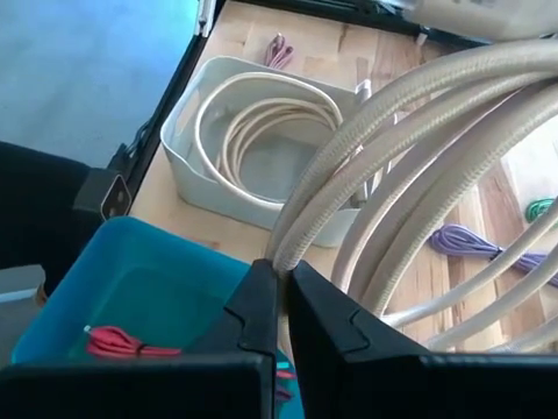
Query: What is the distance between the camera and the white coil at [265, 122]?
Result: 393 mm
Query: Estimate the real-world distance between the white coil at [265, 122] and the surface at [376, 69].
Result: 235 mm
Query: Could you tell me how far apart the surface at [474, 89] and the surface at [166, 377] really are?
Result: 93 mm
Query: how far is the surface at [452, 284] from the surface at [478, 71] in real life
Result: 319 mm
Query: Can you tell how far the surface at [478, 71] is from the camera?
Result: 90 mm
